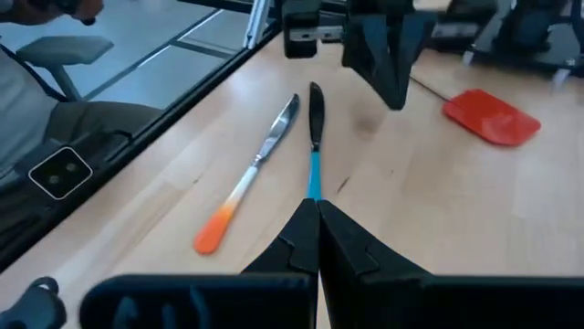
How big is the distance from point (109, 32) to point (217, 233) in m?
2.91

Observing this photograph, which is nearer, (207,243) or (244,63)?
(207,243)

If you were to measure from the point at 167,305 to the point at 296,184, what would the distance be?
0.872ft

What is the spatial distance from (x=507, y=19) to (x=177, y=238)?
18.68 inches

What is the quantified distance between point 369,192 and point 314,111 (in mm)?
129

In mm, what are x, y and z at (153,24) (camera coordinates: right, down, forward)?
(-1173, -1196, 2521)

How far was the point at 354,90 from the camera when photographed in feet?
1.28

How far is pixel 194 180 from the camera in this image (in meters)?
0.32

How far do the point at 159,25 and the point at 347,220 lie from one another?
2921 millimetres

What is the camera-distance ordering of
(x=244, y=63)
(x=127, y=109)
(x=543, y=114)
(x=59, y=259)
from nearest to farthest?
(x=59, y=259)
(x=543, y=114)
(x=244, y=63)
(x=127, y=109)

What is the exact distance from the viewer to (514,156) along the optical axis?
29.7 centimetres

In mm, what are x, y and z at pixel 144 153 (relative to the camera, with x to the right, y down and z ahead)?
(-173, -13, 349)

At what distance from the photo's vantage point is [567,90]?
0.35 m

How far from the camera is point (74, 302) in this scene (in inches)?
9.49

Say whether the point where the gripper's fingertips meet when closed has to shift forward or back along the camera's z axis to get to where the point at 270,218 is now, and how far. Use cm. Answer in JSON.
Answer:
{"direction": "forward", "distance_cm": 16.7}

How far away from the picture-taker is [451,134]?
0.32 m

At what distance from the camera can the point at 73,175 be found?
11.70 inches

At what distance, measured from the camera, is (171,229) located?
27.8 cm

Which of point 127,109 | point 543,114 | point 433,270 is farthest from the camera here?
point 127,109

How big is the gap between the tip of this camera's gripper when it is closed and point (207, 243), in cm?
18.3

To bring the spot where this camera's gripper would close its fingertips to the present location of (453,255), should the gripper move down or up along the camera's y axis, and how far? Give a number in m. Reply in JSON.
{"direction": "down", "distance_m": 0.056}

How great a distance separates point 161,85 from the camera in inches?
75.43

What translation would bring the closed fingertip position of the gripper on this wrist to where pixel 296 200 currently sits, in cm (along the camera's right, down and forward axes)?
(-0.5, 1.7, 17.8)

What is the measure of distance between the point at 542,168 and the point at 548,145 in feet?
0.12

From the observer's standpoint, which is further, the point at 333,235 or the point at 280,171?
the point at 280,171

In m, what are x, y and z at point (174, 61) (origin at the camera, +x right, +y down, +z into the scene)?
(-0.824, -0.725, 2.098)

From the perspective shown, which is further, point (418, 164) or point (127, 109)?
point (127, 109)
